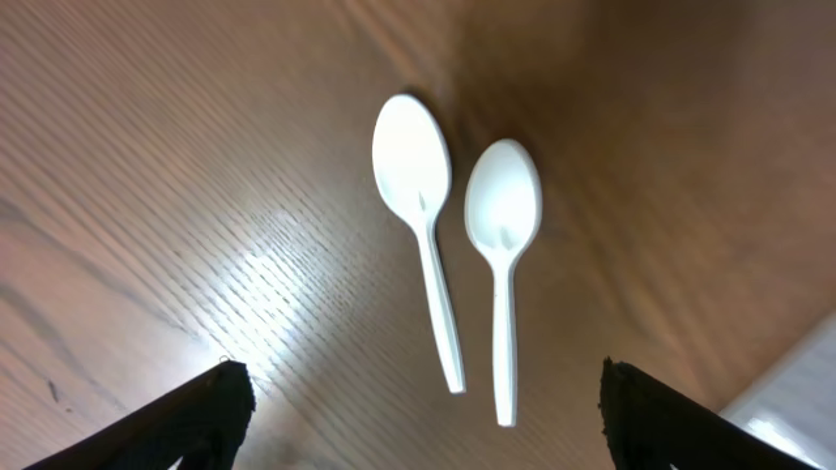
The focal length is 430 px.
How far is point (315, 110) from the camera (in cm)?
21.2
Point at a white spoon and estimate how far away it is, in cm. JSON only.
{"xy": [410, 158], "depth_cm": 21.4}
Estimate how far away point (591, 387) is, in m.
0.25
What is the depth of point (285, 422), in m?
0.25
